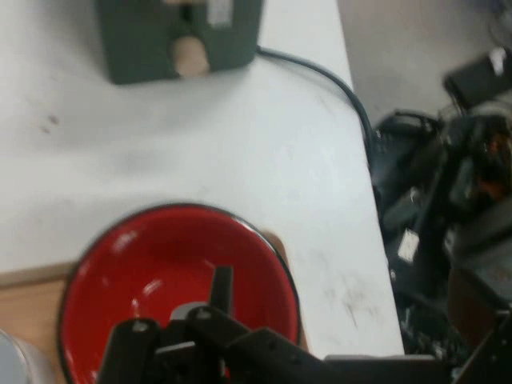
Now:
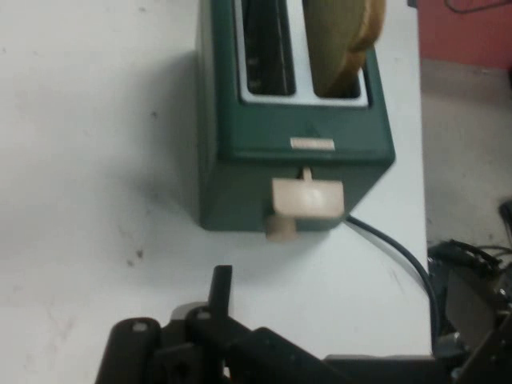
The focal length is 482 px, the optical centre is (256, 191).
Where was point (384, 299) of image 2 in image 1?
[315, 124]
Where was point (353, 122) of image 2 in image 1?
out of view
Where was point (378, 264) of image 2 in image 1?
[304, 93]
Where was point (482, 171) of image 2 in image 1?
[421, 49]
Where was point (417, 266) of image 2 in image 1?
[343, 88]
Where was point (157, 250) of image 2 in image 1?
[70, 113]
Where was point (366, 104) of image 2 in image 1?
out of view
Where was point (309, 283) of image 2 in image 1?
[237, 121]
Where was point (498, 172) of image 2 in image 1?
[436, 48]
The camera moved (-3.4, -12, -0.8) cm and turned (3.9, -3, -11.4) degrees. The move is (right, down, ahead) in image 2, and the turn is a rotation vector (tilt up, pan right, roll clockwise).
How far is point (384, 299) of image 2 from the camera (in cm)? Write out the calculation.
Match in image 1: (315, 124)
Lens distortion: small
With the camera's turn undone = (315, 124) rotated by (-3.9, 3, 11.4) degrees = (349, 172)
Shift in y = 172 − 299 = -127 px
Pixels from centre = 172 − 191 = -19 px
Depth = (focal length × move down − pixels from centre × move ahead) / shift = (482 × (-12) − (-19) × (-0.8)) / (-127) = (-5784 − 15.2) / (-127) = -5799.2 / (-127) = 45.7 cm
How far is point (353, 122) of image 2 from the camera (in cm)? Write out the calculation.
Match in image 1: out of view, so can't triangulate
Depth ≈ 34.0 cm
